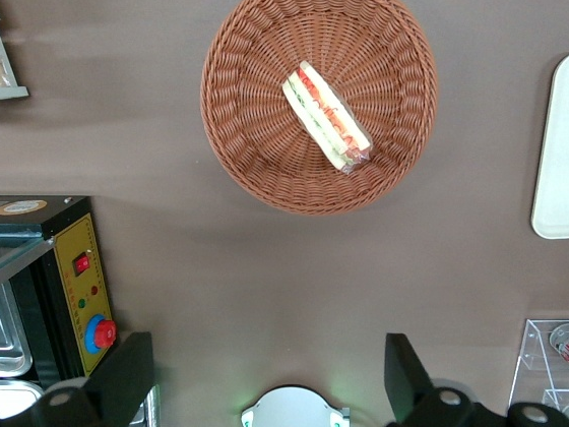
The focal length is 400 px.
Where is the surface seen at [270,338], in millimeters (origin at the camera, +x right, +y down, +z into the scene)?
(-23, 215, 682)

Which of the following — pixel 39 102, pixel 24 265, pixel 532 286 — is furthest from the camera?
pixel 532 286

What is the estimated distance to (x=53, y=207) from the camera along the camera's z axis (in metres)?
0.552

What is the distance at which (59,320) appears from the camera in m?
0.538

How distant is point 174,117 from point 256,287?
0.292 meters

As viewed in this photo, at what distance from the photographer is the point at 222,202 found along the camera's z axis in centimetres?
59.9

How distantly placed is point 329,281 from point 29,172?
48.6 centimetres

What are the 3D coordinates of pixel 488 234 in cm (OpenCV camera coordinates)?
(31.2, 3.2, 58.8)

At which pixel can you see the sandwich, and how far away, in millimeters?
(326, 116), 453 millimeters

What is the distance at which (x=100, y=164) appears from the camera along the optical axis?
590mm

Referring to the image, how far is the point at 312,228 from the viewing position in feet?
1.981

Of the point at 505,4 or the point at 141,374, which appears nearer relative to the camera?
the point at 141,374

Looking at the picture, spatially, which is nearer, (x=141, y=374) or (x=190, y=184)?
(x=141, y=374)

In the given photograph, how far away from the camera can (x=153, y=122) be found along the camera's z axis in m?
0.563

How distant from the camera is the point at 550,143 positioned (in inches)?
20.98

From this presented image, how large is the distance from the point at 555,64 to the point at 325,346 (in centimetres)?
54.3

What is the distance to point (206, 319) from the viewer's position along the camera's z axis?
677mm

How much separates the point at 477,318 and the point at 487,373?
0.120 meters
